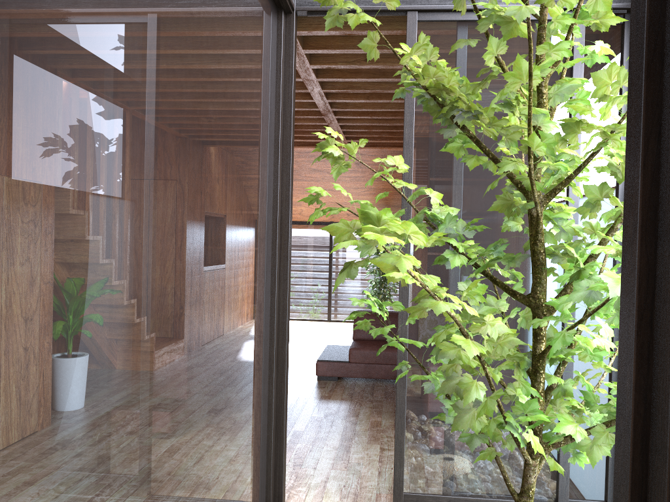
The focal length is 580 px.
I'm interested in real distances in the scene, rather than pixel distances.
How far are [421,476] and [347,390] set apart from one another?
2.25 meters

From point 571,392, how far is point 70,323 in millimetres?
1251

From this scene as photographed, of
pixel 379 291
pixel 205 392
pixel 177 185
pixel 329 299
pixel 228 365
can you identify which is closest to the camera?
pixel 177 185

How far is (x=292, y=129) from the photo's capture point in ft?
8.60

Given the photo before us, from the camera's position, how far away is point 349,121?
514 centimetres

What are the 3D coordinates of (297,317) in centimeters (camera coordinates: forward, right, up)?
(909, -74, -99)

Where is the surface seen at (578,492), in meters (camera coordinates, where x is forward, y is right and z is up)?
(2.61, 1.05, -1.07)

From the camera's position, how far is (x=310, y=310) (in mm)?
9068

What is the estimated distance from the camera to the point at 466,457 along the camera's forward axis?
260 cm

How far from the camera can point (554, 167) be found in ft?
4.66

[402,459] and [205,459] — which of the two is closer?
[205,459]

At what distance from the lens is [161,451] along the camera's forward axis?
4.65 ft

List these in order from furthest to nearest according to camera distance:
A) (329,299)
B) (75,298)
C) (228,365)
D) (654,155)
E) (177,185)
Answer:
(329,299) → (228,365) → (177,185) → (75,298) → (654,155)

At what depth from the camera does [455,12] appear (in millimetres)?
2567

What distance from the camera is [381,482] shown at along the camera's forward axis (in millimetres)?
3005

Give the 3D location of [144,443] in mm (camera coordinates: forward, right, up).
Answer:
(1313, -453, -429)

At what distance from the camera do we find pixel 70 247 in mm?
996

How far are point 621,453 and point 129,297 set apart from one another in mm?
976

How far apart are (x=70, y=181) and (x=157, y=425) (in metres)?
0.67

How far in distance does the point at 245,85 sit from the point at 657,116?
1.73m

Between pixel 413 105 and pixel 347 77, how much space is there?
1283 mm

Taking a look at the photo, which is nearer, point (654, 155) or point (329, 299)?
point (654, 155)

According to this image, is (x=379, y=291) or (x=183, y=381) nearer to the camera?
(x=183, y=381)
